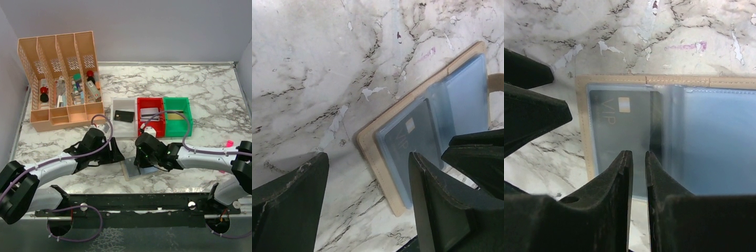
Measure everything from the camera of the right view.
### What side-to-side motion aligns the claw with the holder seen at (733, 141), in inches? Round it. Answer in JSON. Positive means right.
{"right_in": 2}

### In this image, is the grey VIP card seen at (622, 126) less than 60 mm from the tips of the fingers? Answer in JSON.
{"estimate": true}

